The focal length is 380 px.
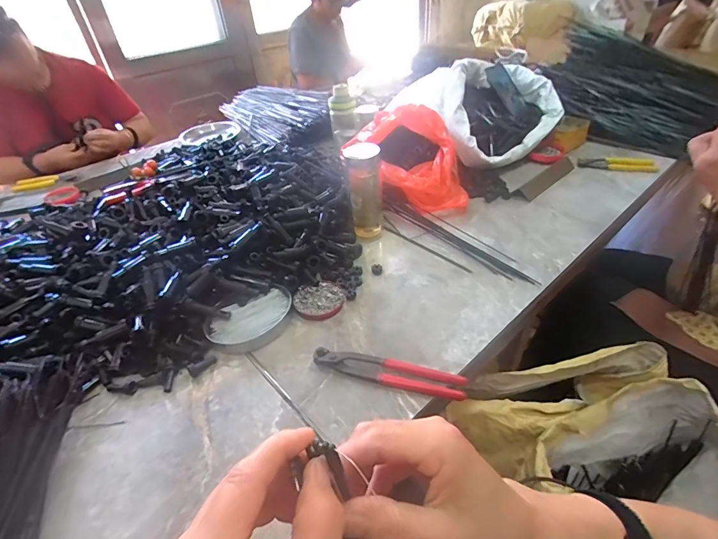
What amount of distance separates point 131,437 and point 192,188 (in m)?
0.434

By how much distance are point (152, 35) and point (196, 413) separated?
6.167 ft

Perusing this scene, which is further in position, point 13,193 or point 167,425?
point 13,193

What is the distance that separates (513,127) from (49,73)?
4.363 ft

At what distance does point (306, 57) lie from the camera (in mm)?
1654

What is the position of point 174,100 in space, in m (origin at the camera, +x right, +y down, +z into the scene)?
(-0.901, -0.826, 1.872)

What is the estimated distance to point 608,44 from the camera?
1.012 metres

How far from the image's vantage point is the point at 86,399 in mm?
509

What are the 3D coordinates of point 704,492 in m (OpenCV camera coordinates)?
(0.551, 0.355, 0.610)

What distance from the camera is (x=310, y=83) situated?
5.612ft

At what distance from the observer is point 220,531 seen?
0.154 meters

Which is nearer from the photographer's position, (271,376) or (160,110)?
(271,376)

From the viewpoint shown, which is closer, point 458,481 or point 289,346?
point 458,481

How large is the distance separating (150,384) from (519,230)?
67.8 centimetres

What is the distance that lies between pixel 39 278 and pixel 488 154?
0.922 metres

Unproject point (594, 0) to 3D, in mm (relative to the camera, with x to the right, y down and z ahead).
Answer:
(1242, -1420, 2021)

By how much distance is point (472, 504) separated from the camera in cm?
21.6

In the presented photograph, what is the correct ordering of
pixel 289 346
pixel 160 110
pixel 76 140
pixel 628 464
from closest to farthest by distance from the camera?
1. pixel 289 346
2. pixel 628 464
3. pixel 76 140
4. pixel 160 110

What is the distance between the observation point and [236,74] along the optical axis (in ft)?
6.553

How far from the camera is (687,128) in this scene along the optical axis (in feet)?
2.938

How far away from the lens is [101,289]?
58.3 cm

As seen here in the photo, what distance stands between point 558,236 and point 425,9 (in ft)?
7.628

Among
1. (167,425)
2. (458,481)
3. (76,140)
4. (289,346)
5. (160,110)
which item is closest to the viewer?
(458,481)
